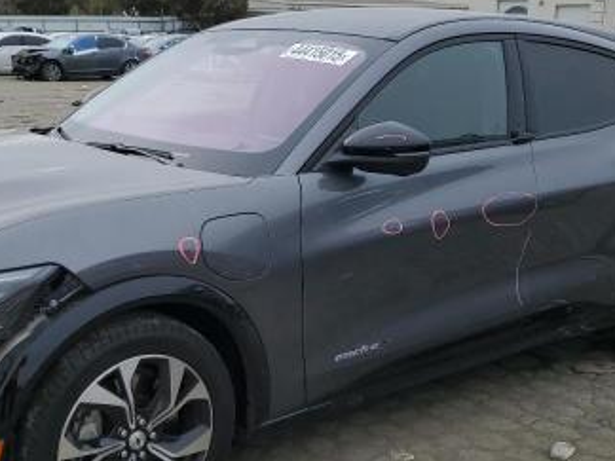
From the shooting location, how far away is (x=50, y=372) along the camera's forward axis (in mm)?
2698

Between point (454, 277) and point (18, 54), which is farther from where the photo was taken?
point (18, 54)

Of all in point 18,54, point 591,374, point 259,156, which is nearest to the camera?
point 259,156

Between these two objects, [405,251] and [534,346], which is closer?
[405,251]

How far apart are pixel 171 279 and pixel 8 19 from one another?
167 feet

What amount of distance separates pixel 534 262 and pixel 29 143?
7.12 ft

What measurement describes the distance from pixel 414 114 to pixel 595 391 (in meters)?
1.77

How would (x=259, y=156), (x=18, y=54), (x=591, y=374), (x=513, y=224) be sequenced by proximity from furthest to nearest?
(x=18, y=54), (x=591, y=374), (x=513, y=224), (x=259, y=156)

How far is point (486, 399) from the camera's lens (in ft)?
14.7

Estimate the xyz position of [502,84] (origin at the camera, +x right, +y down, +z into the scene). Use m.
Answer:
(0.82, -0.61, 4.18)

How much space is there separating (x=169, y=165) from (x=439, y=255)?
109cm

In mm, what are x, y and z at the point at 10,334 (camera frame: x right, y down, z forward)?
(-837, 293, 2649)

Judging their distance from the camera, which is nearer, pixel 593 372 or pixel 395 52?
pixel 395 52

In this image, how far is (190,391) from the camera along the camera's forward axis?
9.99 feet

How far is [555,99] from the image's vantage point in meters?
4.39

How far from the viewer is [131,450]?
9.66 feet

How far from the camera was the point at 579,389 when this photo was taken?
466cm

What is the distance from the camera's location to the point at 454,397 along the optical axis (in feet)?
14.6

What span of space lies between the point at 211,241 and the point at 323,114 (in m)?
0.74

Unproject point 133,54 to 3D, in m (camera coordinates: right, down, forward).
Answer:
(-5.56, -5.64, 30.79)

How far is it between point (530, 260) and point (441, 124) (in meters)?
0.74

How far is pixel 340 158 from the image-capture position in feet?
11.2

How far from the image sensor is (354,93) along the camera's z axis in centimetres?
355
